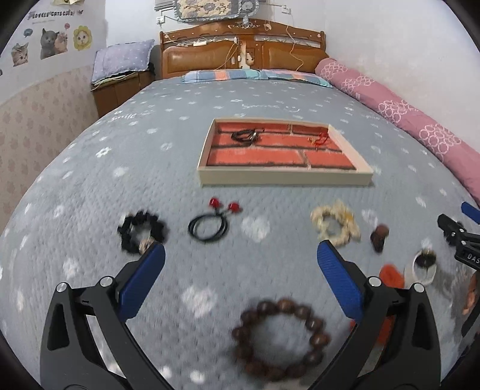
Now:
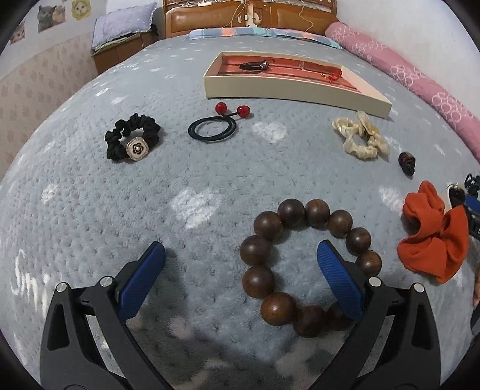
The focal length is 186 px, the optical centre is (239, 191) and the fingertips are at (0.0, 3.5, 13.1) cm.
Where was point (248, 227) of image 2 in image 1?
[236, 317]
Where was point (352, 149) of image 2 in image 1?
[326, 238]
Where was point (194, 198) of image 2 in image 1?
[198, 295]
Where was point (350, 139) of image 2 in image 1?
[324, 231]
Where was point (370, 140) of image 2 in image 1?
[344, 228]
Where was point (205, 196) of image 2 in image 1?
[206, 293]
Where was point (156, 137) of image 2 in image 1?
[161, 237]
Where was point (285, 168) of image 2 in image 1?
[265, 268]
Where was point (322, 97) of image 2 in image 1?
[305, 180]
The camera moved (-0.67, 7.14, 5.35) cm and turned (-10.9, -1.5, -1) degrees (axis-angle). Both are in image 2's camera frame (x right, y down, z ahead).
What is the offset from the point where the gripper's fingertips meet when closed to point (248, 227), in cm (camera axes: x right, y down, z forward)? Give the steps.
Match in image 1: (236, 317)
Lens distortion: too large to triangulate
Depth by eye ≈ 12.7 cm
Right of the camera = (x − centre x) × depth ÷ focal length = (248 − 239) × 12.7 ÷ 186 = 0.6 cm
Down from the camera = (y − centre y) × depth ÷ focal length = (227 − 191) × 12.7 ÷ 186 = 2.5 cm
Offset = (right, down, depth) − fingertips = (0.6, 2.5, 12.7) − (0.0, 3.5, 13.1) = (0.6, -1.0, -0.4) cm
If I closed now, would that point be between the fingertips? maybe
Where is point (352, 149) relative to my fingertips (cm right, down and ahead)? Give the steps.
Match in image 1: (326, 238)
Lens distortion: too large to triangulate
Depth by eye ≈ 17.3 cm
Right of the camera ≈ 12.4 cm
Down from the camera ≈ -4.6 cm
Offset = (right, down, depth) − fingertips = (12.4, -4.6, 17.3) − (0.0, 3.5, 13.1) = (12.4, -8.1, 4.2) cm
If I closed now, would that point be between the fingertips? no
